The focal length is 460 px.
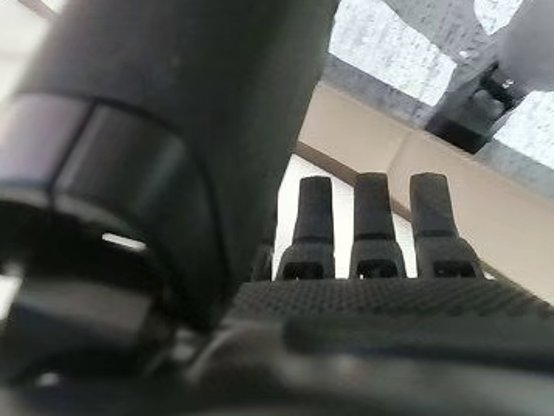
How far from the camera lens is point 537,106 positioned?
548mm

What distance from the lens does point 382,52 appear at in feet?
1.92

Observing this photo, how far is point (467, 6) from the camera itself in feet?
1.79

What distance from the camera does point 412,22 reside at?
0.57m
